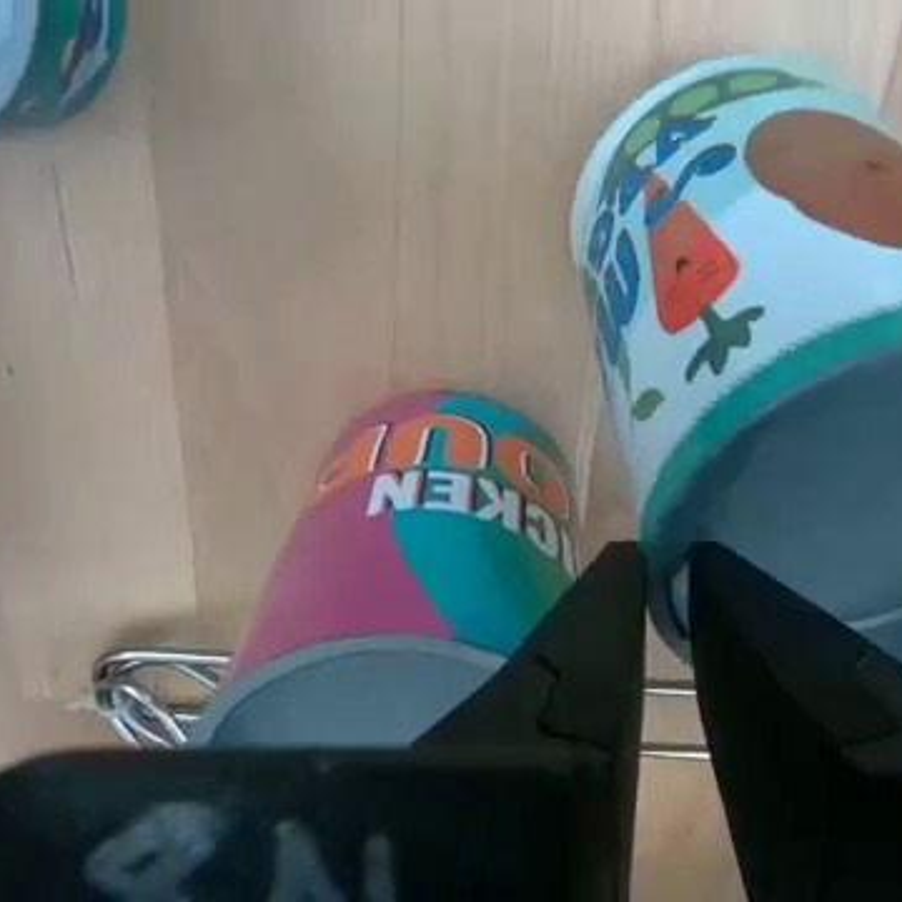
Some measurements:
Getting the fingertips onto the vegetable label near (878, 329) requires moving 0.022 m right, 0.037 m up and 0.009 m back.
